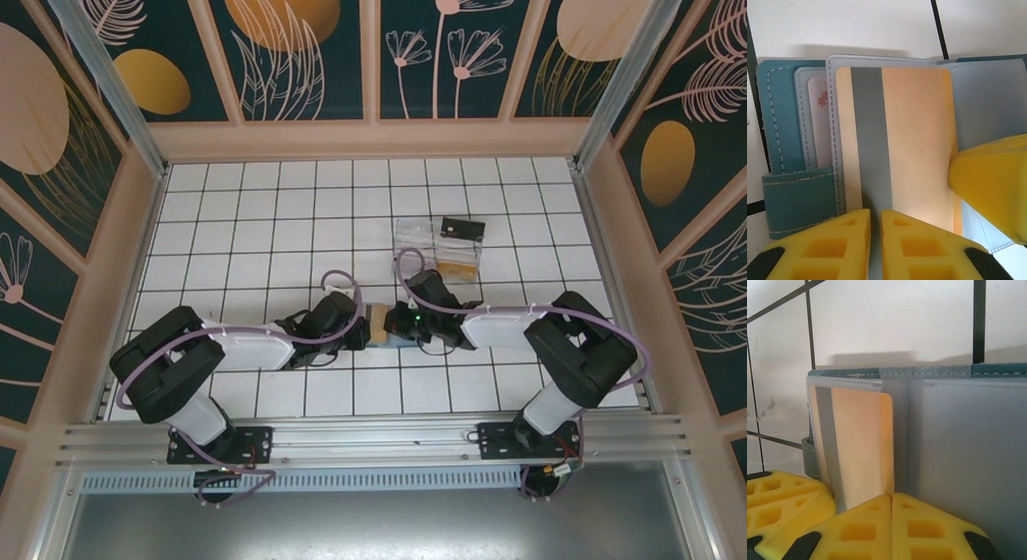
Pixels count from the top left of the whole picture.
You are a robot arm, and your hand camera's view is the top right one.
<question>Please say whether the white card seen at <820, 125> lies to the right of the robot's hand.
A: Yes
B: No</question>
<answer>B</answer>
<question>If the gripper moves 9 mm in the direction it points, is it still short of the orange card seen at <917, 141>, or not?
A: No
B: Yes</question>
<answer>B</answer>
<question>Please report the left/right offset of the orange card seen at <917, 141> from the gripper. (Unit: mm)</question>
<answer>17 mm to the right.</answer>
